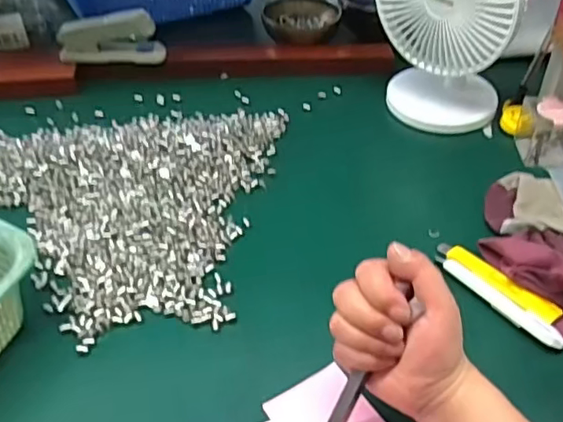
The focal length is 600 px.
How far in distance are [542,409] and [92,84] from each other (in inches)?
25.98

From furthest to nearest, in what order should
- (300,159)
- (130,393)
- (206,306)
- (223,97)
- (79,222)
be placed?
(223,97) > (300,159) > (79,222) > (206,306) > (130,393)

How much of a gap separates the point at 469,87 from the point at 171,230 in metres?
0.444

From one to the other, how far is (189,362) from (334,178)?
0.282 meters

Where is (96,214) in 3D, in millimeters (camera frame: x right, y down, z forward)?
(-179, 5, 611)

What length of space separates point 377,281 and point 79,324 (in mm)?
269

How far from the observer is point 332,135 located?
734 millimetres

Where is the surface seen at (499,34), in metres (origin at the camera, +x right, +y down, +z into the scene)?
(0.231, -0.185, 0.633)

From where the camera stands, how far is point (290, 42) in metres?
0.892

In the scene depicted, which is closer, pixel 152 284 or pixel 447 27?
pixel 152 284

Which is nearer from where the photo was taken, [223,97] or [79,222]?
[79,222]

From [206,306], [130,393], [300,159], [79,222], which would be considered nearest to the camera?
[130,393]

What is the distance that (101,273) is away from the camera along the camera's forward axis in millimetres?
546

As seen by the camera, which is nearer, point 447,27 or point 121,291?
point 121,291

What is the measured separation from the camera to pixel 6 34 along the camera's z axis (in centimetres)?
83.3

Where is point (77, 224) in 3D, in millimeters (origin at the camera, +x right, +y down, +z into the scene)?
(-194, 14, 602)

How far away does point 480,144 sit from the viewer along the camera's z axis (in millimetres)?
719

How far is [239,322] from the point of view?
50.6 cm

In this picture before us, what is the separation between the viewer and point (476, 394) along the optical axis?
14.23 inches

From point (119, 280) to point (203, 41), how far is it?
0.530 meters

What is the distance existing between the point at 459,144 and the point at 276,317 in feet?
1.157

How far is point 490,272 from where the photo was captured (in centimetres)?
52.7

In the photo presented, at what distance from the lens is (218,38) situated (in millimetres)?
961
